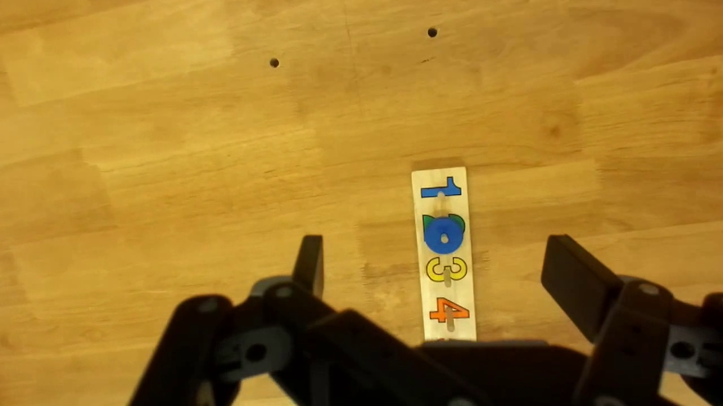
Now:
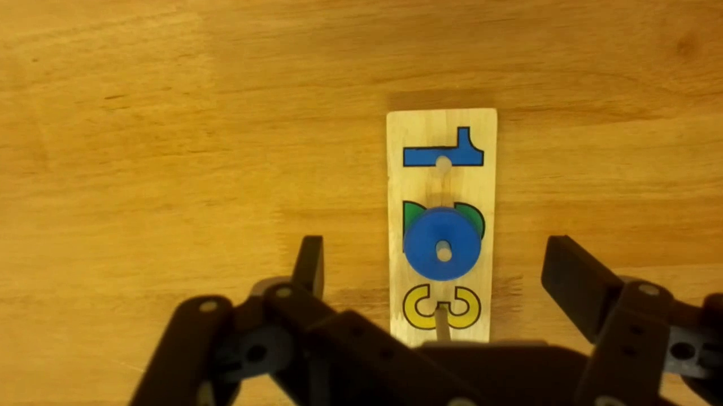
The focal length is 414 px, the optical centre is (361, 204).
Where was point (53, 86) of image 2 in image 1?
[237, 167]
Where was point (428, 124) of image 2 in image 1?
[432, 176]
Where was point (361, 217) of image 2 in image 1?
[401, 225]
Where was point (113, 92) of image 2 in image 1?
[269, 169]
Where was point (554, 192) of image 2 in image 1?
[500, 205]
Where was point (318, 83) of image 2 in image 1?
[375, 158]
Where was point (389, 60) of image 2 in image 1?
[410, 145]
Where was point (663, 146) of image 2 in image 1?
[551, 179]
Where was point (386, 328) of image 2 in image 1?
[418, 284]
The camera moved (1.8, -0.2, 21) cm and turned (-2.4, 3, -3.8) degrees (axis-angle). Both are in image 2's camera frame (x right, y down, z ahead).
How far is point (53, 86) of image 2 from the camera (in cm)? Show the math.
Same point in image 1: (237, 167)
Lens distortion: small
Without the rotation = (237, 167) rotated by (2.4, -3, 3.8) degrees = (216, 140)
Shift in x = 216 - 53 = 163 px
Pixels from centre = 216 - 361 = -145 px
Depth = (focal length * move right - pixels from centre * move ahead) / shift = (414 * 1.8 - (-145) * 21) / 163 = (745.2 - (-3045)) / 163 = 3790.2 / 163 = 23.3 cm
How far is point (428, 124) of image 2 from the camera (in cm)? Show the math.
Same point in image 1: (432, 176)
Lens distortion: small
Without the rotation = (432, 176) rotated by (2.4, -3, 3.8) degrees = (412, 163)
Shift in y = 163 - 124 = 39 px
Pixels from centre = 163 - 204 = -41 px
Depth = (focal length * move down - pixels from centre * move ahead) / shift = (414 * (-0.2) - (-41) * 21) / 39 = (-82.8 - (-861)) / 39 = 778.2 / 39 = 20.0 cm
